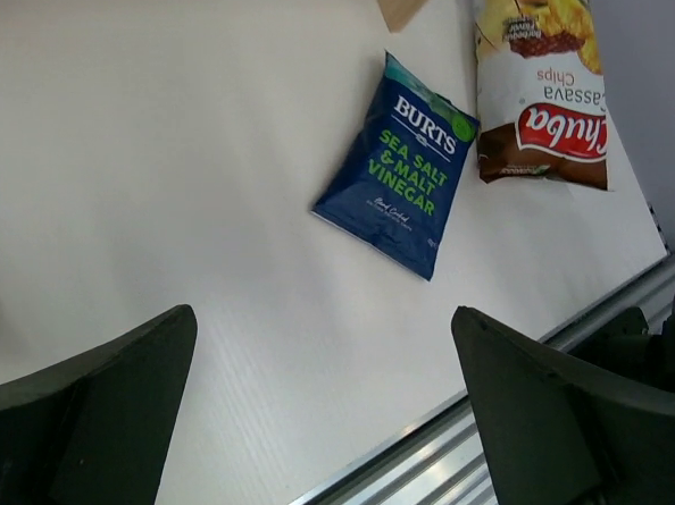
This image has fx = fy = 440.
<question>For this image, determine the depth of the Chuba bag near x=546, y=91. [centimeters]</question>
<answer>46.8 centimeters</answer>
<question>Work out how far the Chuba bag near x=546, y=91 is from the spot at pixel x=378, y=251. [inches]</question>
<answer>9.9 inches</answer>
